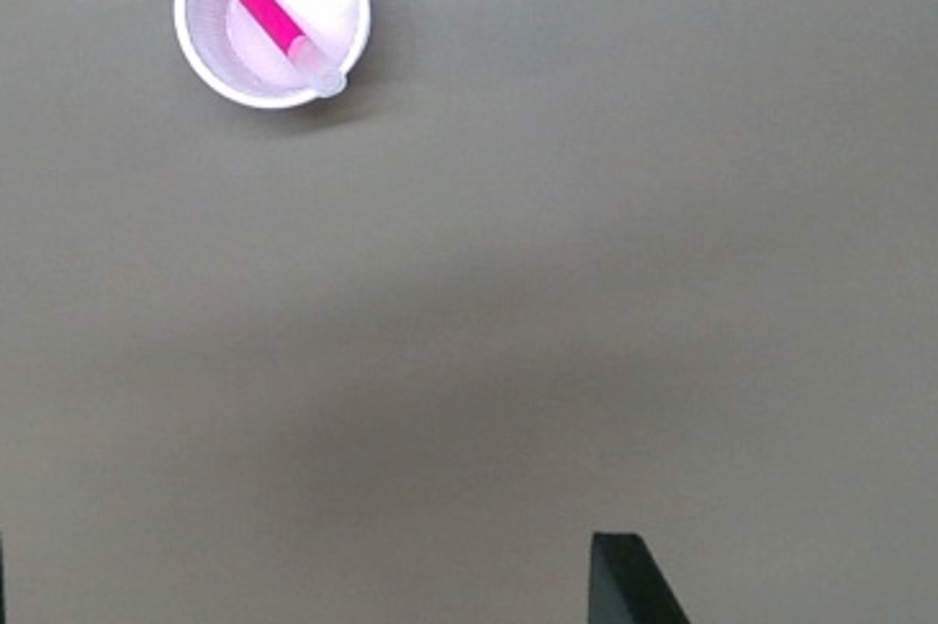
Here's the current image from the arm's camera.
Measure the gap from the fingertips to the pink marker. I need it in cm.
32.0cm
